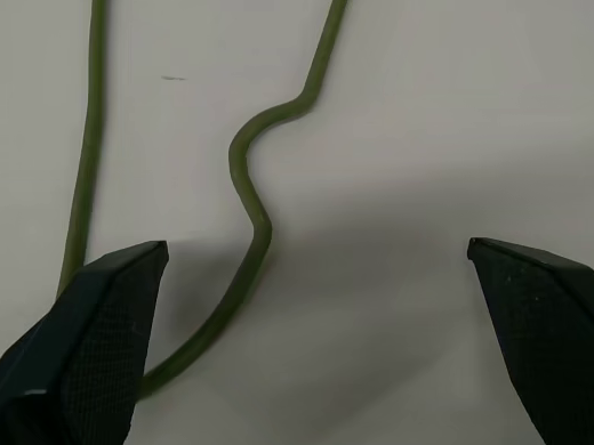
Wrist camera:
the spot at (87, 9) camera range: 0.13 m
the spot at (163, 393) z-depth: 0.10 m
spatial distance the spot at (238, 134) to the spot at (87, 9): 0.07 m
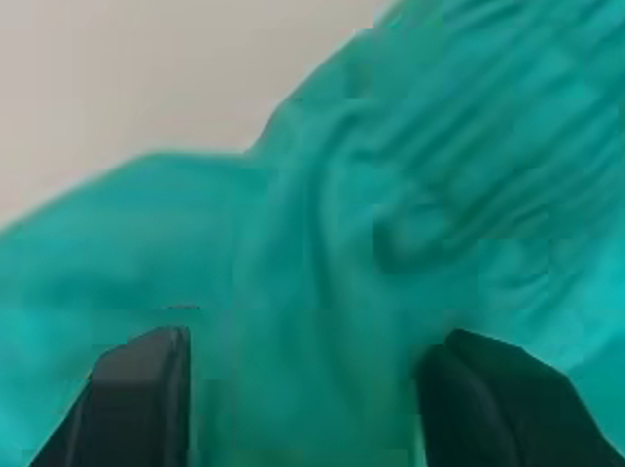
the spot at (347, 461) camera range: 0.09 m
the spot at (461, 323) z-depth: 0.10 m
spatial distance the spot at (461, 323) to the spot at (558, 452): 0.03 m
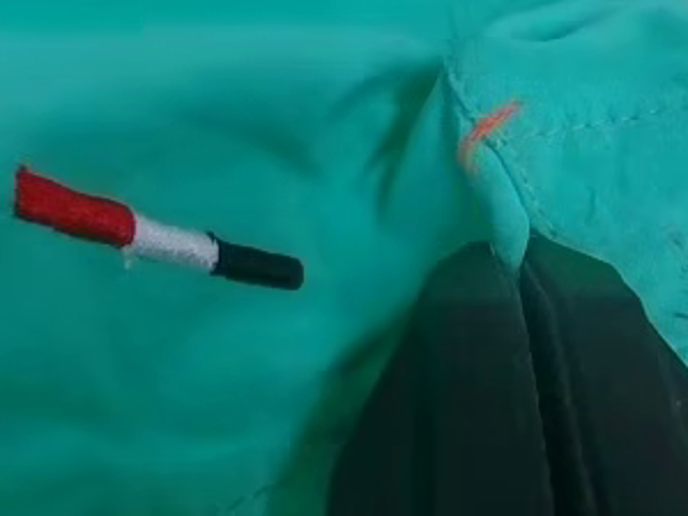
the spot at (274, 477) camera range: 0.09 m
the spot at (465, 127) z-depth: 0.10 m
spatial distance the spot at (376, 137) to the spot at (350, 328): 0.02 m
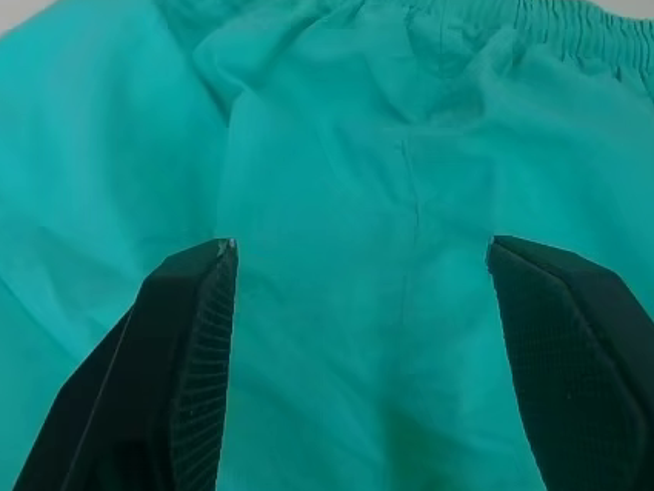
the spot at (150, 357) camera range: 0.07 m
the spot at (514, 176) z-depth: 0.17 m
spatial distance the spot at (385, 427) to the spot at (299, 26): 0.15 m
